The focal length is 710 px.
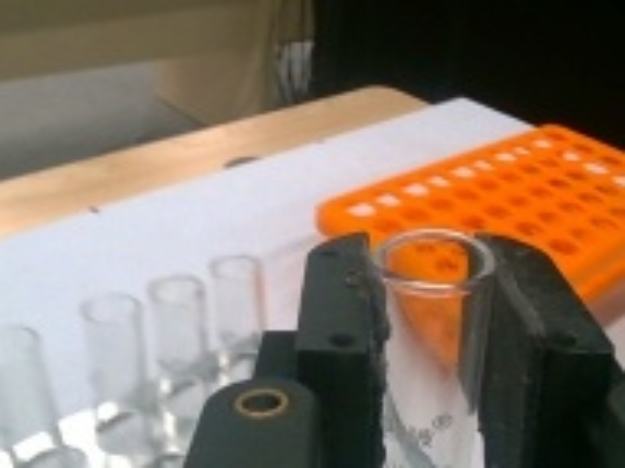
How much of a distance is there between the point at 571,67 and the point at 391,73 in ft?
1.411

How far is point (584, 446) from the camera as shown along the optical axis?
7.9 cm

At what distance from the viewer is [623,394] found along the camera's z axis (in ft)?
0.239

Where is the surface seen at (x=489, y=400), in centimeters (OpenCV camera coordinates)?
(2.4, 2.2, 9.3)

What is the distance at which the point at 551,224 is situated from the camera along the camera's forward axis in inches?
15.50

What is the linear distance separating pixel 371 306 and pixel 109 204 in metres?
0.400

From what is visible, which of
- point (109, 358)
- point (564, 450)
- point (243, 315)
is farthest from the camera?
point (243, 315)

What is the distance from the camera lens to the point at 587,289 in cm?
38.4

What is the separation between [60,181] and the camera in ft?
1.717

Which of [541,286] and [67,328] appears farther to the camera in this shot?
[67,328]

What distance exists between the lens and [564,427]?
0.079m

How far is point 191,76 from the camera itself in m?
2.186

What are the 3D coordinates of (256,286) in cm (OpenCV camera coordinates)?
(-1.7, 1.6, 21.6)

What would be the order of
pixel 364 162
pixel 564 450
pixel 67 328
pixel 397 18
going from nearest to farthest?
pixel 564 450
pixel 67 328
pixel 364 162
pixel 397 18

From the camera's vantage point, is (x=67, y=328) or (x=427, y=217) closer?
(x=67, y=328)

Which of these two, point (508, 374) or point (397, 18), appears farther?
point (397, 18)

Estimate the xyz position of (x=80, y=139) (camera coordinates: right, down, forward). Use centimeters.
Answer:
(-65.9, -26.7, 208.4)

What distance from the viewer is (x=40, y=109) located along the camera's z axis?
2158 mm

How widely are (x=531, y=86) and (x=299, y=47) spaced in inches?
31.06

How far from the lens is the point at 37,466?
188 mm

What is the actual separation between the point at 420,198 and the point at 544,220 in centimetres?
7.1

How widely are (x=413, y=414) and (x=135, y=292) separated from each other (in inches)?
12.33

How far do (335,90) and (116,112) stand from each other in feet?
3.057
